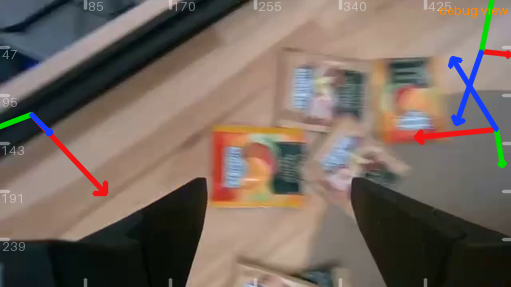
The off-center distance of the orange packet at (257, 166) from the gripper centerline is 1 cm left.
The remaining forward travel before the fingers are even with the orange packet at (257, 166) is 9 cm.
